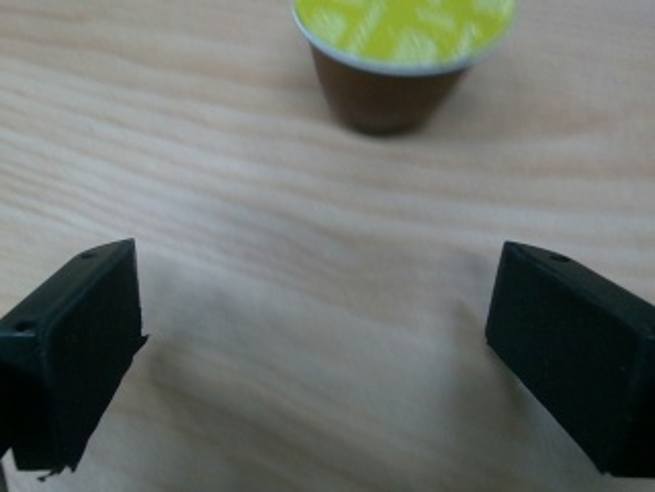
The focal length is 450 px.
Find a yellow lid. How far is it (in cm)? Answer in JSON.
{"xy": [406, 35], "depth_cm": 10.1}
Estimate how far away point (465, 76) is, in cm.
14.3
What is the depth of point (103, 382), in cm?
7.6
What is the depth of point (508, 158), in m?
0.13
